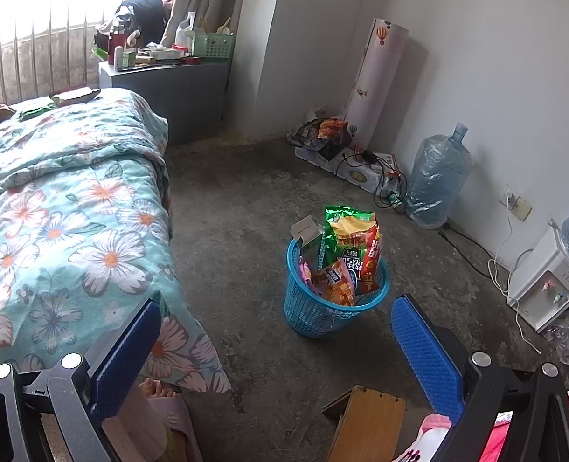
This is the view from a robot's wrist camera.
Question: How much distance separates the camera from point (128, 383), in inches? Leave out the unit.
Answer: 3.0

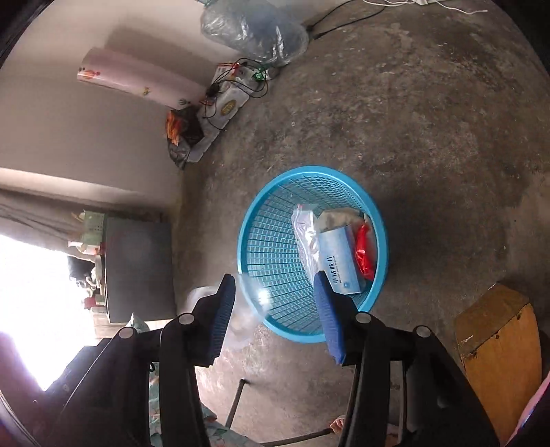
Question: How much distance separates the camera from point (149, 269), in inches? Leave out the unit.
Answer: 40.6

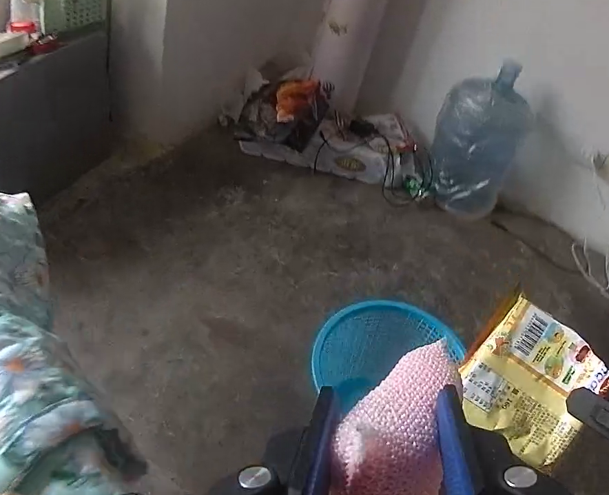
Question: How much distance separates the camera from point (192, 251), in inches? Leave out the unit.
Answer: 40.3

